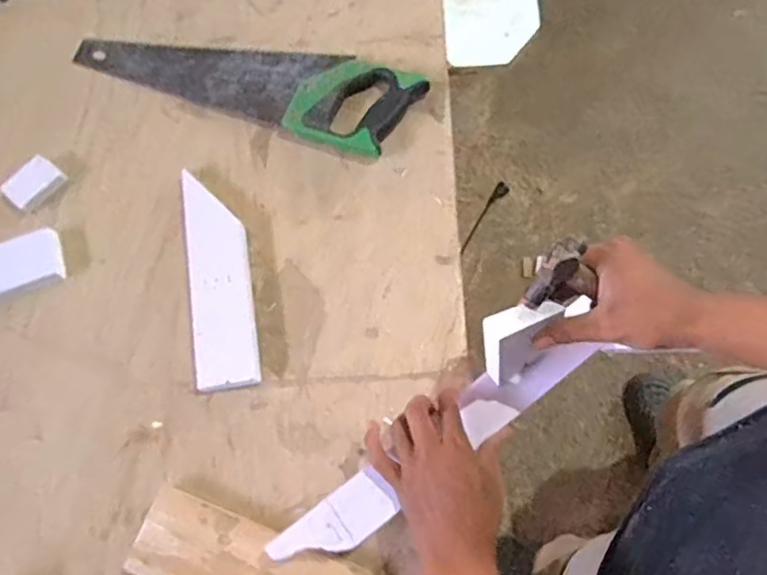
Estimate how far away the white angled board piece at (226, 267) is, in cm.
67.8
